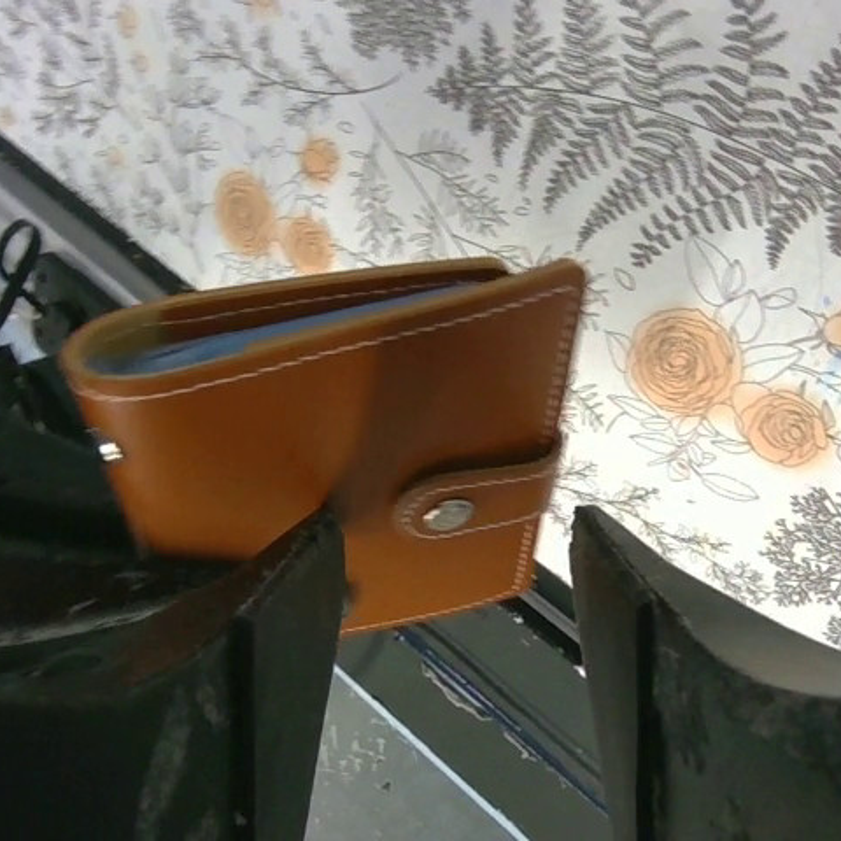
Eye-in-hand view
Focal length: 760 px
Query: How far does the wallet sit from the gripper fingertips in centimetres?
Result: 4.3 centimetres.
